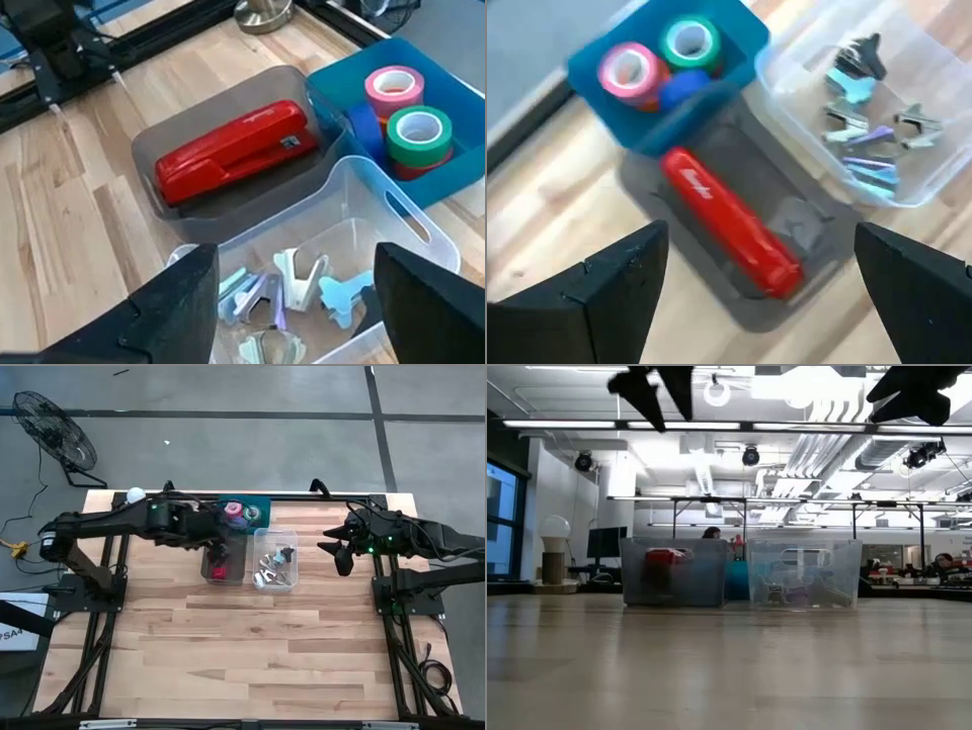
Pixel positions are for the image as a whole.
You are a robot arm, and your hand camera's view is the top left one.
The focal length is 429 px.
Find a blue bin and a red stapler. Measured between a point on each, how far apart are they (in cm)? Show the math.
Blue bin: at (467, 126), depth ≈ 42.1 cm
Red stapler: at (233, 152), depth ≈ 44.6 cm
Difference in the image plane ≈ 23.3 cm
Depth difference = 44.6 - 42.1 = 2.5 cm
Total distance = sqrt(difference in the image plane^2 + depth difference^2) = sqrt(23.3^2 + 2.5^2) = 23.4 cm
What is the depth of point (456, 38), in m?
1.867
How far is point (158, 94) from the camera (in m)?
0.633
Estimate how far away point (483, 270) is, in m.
0.369
